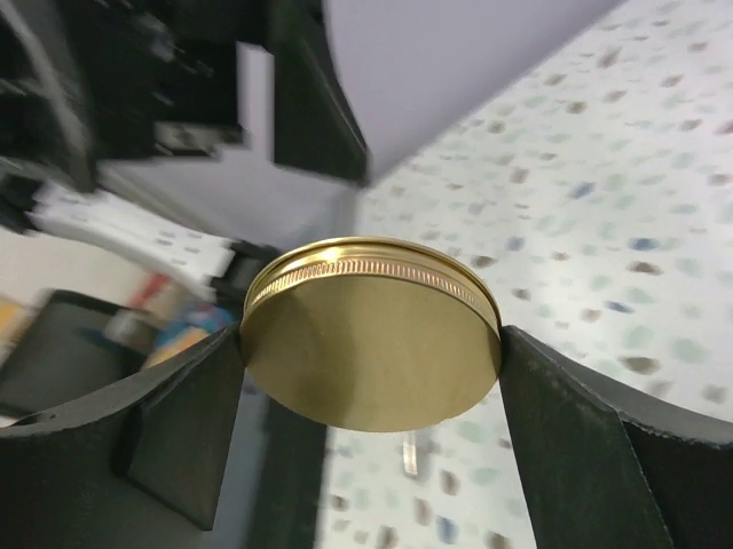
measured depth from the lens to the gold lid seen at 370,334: 123 millimetres
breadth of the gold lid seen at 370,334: 73 millimetres
